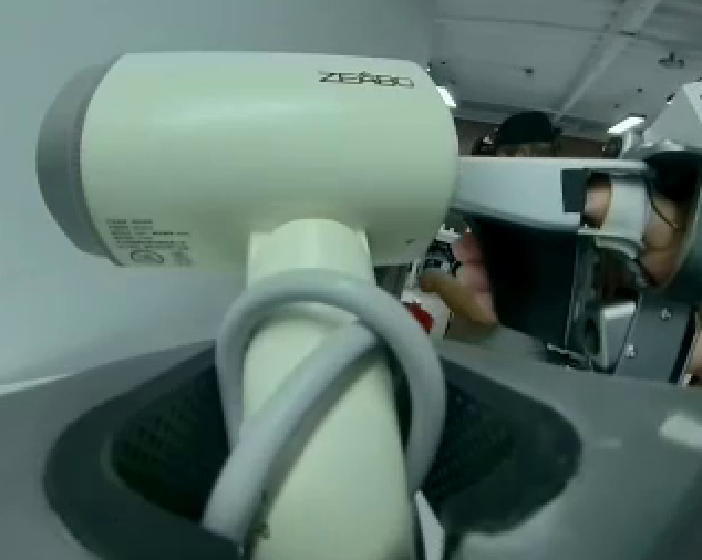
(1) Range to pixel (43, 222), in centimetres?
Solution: About 32.3 centimetres.
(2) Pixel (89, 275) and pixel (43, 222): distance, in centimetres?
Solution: About 11.2 centimetres.
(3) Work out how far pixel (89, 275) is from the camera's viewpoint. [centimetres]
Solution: About 41.5 centimetres.
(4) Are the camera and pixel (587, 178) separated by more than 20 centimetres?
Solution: No.
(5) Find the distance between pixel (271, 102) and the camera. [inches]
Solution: About 3.2 inches.
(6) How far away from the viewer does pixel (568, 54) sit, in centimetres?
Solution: About 229.6 centimetres.
